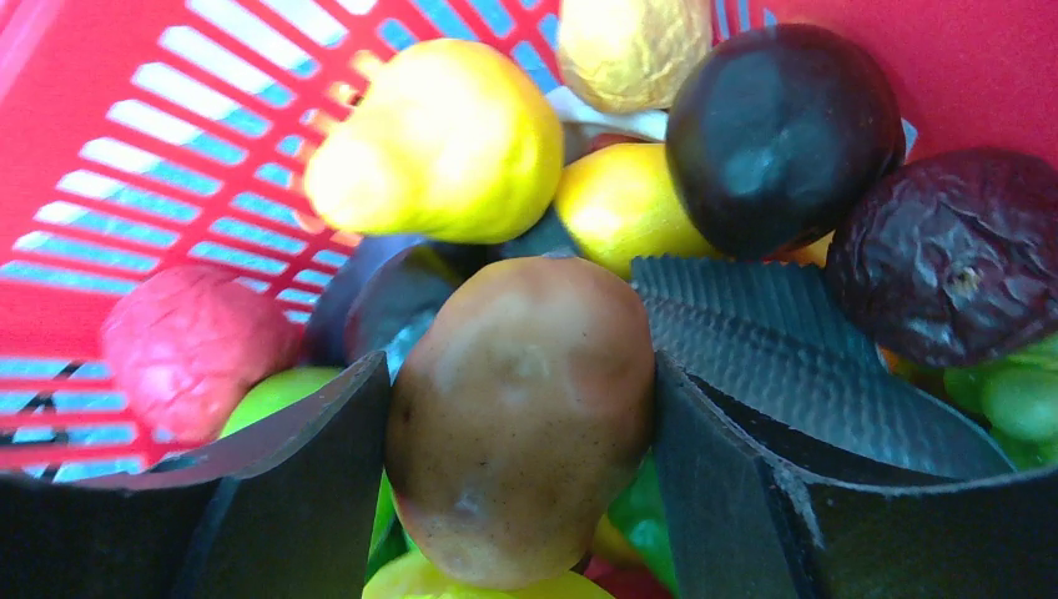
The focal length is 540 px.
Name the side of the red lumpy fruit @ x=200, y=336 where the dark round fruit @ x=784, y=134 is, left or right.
right
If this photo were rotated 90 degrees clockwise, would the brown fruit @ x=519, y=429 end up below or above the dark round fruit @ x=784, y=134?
above
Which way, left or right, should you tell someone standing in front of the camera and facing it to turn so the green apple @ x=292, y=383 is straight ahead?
right
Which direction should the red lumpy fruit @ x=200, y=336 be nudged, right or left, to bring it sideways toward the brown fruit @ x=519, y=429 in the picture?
right
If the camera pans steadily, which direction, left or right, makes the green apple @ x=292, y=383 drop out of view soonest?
right
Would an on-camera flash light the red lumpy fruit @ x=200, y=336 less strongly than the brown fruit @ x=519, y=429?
yes
